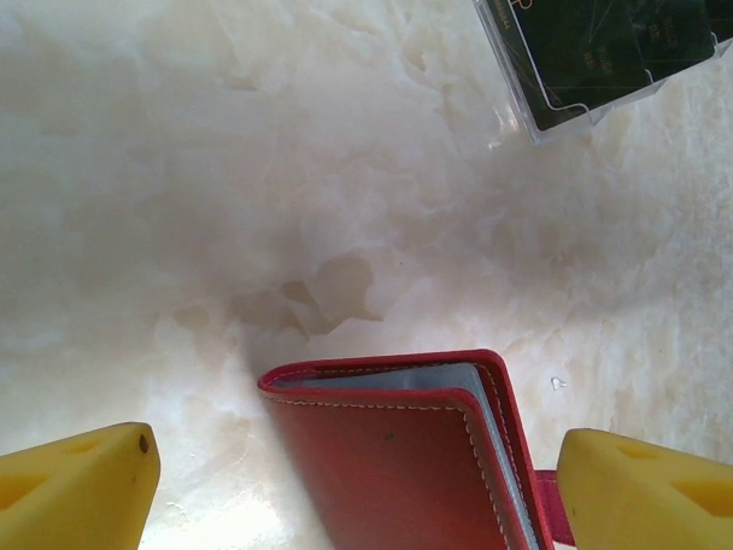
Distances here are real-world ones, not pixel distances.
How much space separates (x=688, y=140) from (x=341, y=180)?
0.397 m

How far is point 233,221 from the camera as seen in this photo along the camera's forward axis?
0.488 feet

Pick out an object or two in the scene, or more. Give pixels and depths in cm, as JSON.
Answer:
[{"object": "card holder", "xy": [399, 467], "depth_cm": 11.8}]

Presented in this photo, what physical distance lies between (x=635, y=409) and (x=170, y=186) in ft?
1.102

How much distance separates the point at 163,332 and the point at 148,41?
8.4 cm

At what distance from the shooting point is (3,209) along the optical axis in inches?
4.37

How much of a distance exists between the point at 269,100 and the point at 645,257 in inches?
12.30

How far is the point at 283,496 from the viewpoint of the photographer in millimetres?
156

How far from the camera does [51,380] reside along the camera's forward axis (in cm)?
11.6

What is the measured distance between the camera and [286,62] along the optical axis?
16.3cm

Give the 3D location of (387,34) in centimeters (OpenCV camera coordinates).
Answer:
(0.9, -9.9, 19.5)

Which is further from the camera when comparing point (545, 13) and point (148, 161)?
point (545, 13)

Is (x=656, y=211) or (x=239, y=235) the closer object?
(x=239, y=235)

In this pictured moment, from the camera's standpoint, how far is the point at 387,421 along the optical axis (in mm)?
114

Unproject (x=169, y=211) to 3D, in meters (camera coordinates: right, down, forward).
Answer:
(-0.057, -0.018, 0.136)

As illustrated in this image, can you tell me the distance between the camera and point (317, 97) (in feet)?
0.561

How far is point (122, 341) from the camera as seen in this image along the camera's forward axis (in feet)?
0.416

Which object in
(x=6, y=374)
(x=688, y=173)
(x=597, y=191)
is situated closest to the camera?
(x=6, y=374)
